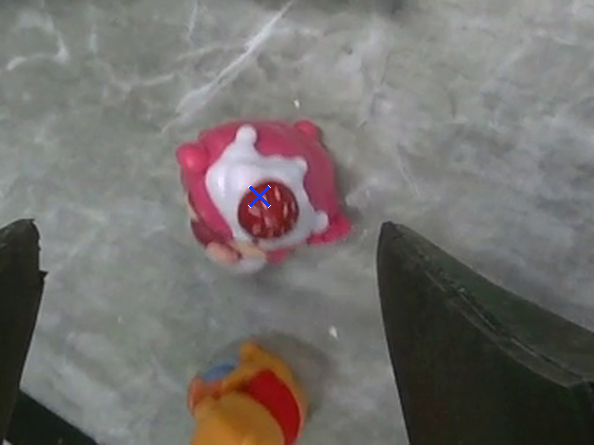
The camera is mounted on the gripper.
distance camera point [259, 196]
14.9 cm.
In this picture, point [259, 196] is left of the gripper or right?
Right.
